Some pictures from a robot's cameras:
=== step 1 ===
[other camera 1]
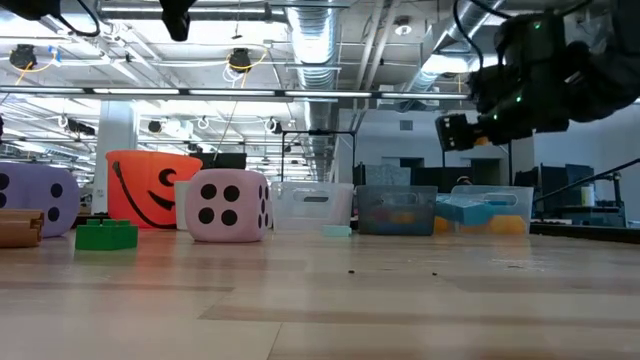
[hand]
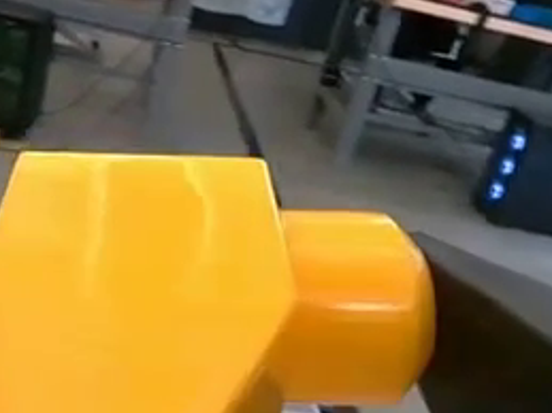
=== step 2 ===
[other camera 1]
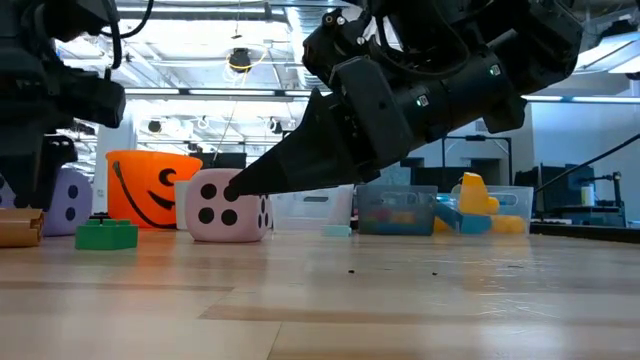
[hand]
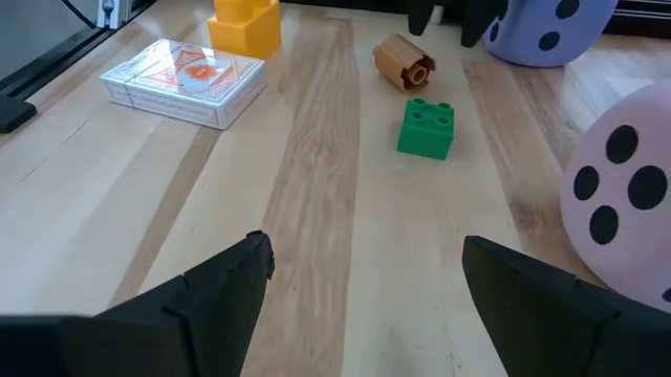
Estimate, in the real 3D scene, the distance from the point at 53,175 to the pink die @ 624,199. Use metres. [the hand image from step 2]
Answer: About 0.28 m.
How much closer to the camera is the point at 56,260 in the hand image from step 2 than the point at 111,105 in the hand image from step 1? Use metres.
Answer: 3.07 m.
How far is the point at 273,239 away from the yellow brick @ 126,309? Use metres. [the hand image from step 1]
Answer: About 0.02 m.
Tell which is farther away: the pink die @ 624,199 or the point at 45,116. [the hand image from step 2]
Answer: The point at 45,116.
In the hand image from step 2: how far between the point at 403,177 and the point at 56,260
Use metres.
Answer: About 0.18 m.
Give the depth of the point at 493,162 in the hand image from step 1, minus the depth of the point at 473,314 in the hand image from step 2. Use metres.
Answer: 3.46 m.
